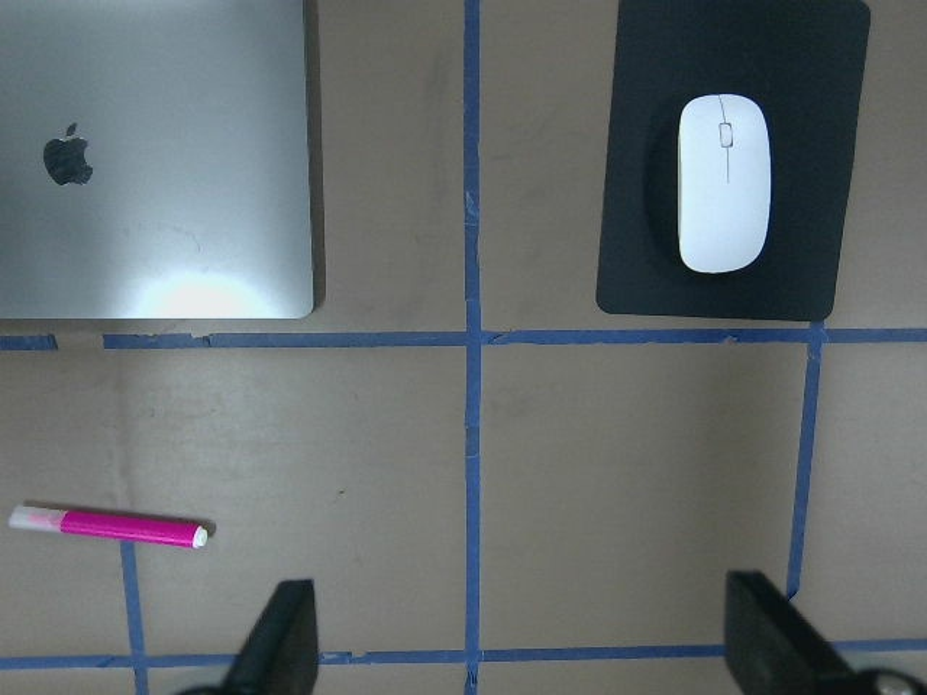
Straight-line distance, gripper fingertips to the white mouse? In millimetres, please. Leave out the unit.
340
Straight-line distance, gripper fingertips to the magenta pen? In millimetres, please. Leave out the unit.
412
